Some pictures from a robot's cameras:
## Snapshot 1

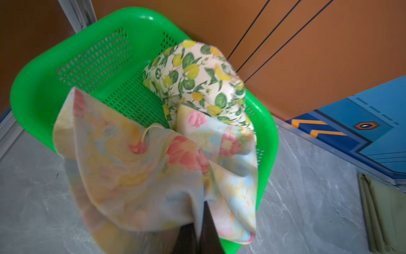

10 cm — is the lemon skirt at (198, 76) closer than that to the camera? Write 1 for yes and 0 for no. 0
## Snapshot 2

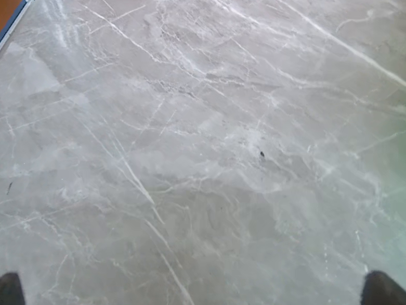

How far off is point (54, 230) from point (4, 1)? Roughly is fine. About 33 cm.
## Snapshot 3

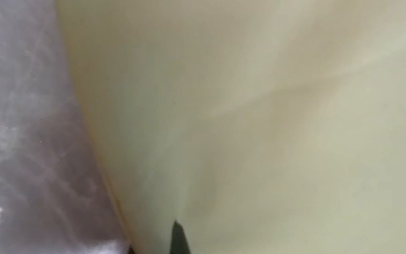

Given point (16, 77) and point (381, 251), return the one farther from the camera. Looks like point (381, 251).
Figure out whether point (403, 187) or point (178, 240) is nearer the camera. Point (178, 240) is the nearer one.
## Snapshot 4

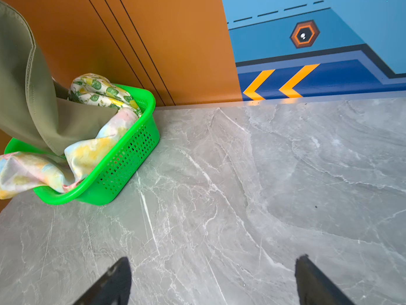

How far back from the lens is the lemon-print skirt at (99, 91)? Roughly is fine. 43 cm.
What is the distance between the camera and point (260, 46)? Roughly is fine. I'd estimate 38 cm.
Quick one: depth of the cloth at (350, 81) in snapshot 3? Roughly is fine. 11 cm or so.
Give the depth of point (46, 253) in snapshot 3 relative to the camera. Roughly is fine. Looks like 11 cm.
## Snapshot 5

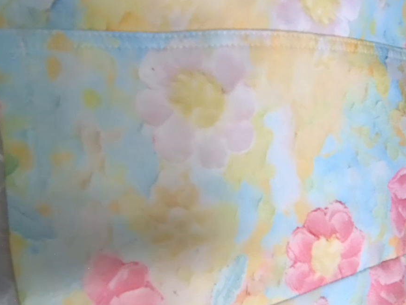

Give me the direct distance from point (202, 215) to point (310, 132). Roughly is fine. Estimated: 6 cm.
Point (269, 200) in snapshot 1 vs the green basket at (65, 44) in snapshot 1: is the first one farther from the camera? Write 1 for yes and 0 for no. 1
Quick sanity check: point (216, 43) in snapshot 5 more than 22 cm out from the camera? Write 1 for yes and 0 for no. 0
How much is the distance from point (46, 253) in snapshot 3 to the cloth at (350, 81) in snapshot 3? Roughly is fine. I get 12 cm.
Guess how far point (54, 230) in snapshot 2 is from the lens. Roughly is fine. I'd estimate 24 cm.
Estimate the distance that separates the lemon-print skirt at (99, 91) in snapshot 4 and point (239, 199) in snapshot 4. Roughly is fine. The distance is about 36 cm.
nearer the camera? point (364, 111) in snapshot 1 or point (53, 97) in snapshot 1 Point (53, 97) in snapshot 1 is nearer the lens.
